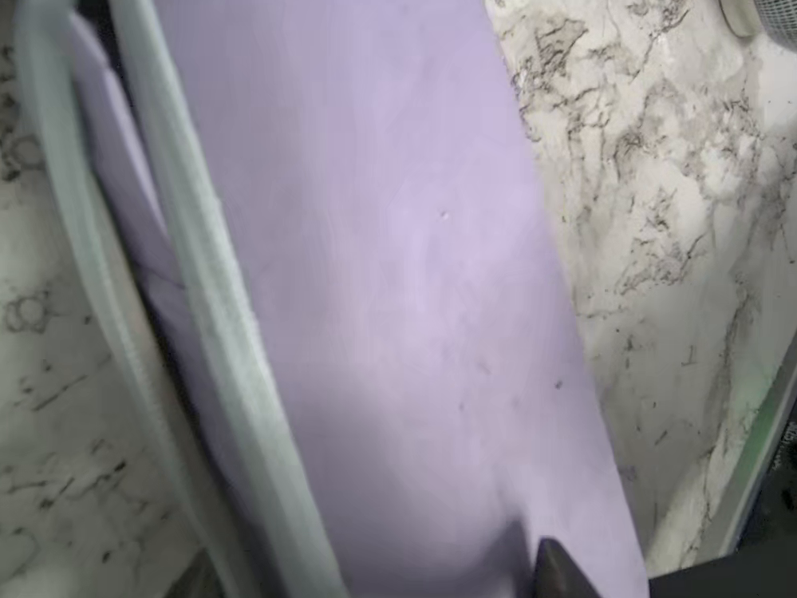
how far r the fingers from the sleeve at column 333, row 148 6.9 centimeters
